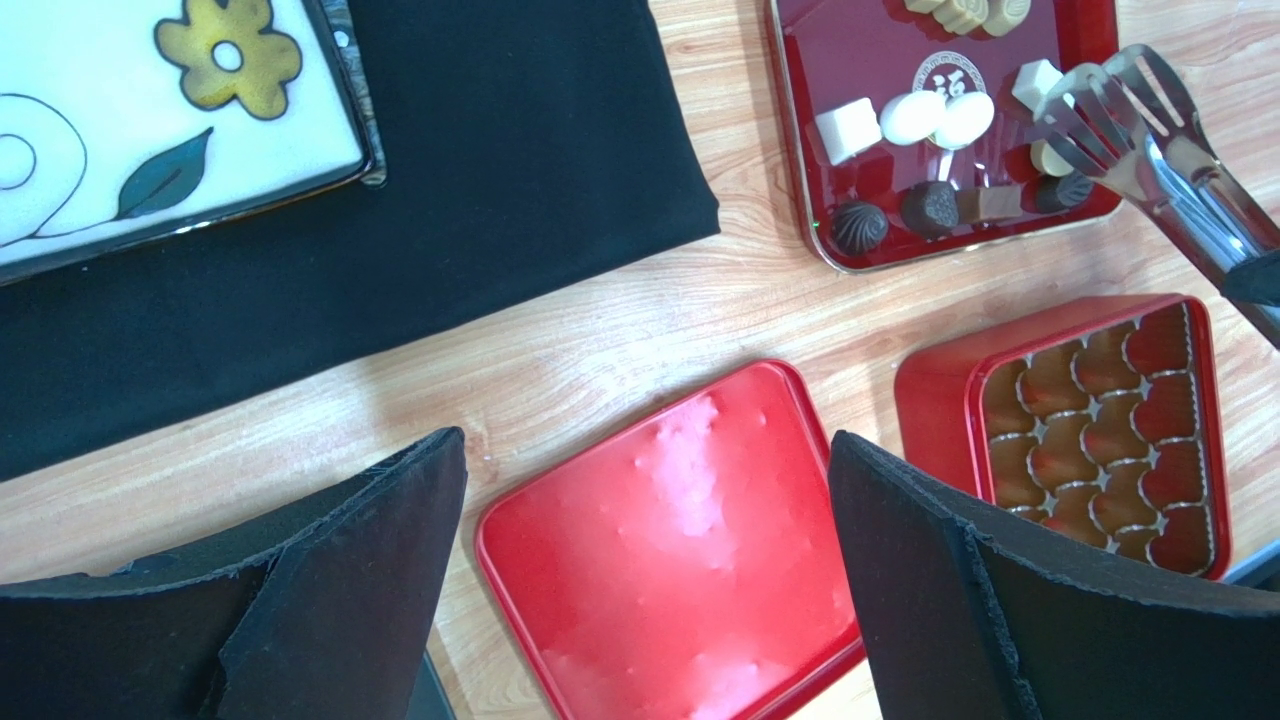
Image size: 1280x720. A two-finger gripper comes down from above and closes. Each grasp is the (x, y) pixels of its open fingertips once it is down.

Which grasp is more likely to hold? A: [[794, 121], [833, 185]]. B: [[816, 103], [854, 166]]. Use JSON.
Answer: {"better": "B", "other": "slips"}

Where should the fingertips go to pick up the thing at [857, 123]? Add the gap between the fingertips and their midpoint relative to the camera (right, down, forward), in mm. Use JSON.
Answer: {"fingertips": [[809, 90], [870, 171]], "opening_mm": 56, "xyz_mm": [103, -126, 347]}

